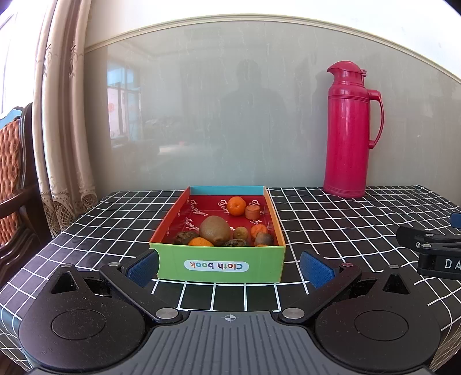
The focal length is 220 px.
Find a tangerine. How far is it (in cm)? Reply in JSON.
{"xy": [236, 204], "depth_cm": 43.9}
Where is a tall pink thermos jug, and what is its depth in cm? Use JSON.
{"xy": [349, 145], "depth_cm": 50.2}
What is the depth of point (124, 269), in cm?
9.0
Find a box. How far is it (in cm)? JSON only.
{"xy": [181, 262], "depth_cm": 25.3}
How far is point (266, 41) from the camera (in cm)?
51.8
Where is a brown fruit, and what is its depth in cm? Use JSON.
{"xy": [215, 229], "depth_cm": 32.0}
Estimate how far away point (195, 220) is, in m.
0.439
